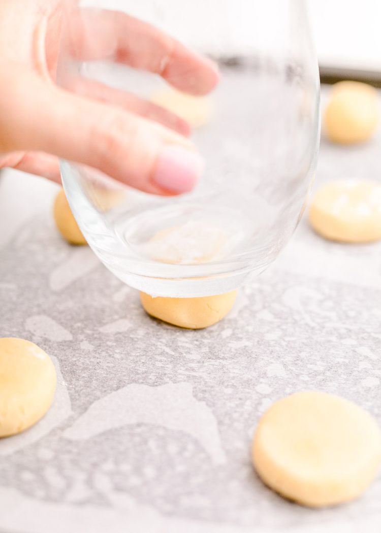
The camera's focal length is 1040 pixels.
Q: Estimate the distance from the camera to the dough ball at (189, 309). (in cm)
A: approx. 38.9 cm
